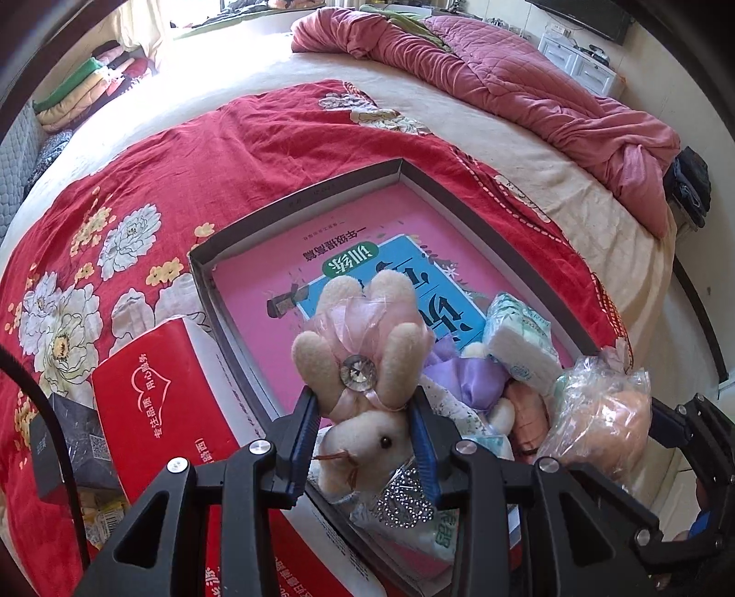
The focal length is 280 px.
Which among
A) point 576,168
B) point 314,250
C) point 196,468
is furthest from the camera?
point 576,168

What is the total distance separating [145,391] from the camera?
0.10 meters

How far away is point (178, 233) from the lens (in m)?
0.24

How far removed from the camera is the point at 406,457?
10.5cm

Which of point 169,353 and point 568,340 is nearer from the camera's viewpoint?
point 169,353

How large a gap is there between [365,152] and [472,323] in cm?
23.5

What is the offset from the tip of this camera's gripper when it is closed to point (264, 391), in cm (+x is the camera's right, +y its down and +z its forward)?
(-6.7, 1.2, 4.7)

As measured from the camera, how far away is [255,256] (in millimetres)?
218

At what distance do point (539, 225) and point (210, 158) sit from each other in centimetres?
42.5

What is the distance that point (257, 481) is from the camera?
0.213 feet

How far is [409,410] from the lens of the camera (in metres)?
0.10

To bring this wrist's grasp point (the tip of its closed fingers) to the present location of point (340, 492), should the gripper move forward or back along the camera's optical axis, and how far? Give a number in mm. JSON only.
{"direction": "back", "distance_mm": 30}

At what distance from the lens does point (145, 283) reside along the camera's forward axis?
8.18 inches

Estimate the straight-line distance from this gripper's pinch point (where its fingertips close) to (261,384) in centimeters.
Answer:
8.5

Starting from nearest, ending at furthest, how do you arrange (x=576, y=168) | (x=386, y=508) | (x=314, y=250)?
1. (x=386, y=508)
2. (x=314, y=250)
3. (x=576, y=168)

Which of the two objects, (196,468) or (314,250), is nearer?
(196,468)

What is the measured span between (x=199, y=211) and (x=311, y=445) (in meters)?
0.28

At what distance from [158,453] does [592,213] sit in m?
0.54

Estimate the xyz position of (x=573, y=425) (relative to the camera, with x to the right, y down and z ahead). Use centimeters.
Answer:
(8.7, 4.4, 8.9)

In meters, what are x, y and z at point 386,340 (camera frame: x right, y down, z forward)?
(0.008, 0.008, 0.110)

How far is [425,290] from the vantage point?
0.22m

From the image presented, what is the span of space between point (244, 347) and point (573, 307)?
0.978 feet

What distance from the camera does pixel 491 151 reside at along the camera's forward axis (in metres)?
0.34

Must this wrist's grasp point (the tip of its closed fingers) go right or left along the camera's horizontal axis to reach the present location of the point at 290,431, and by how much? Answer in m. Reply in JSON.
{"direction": "left", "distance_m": 0.025}

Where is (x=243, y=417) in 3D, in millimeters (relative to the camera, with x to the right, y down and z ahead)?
(-56, 44, 117)

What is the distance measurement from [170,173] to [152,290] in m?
0.22
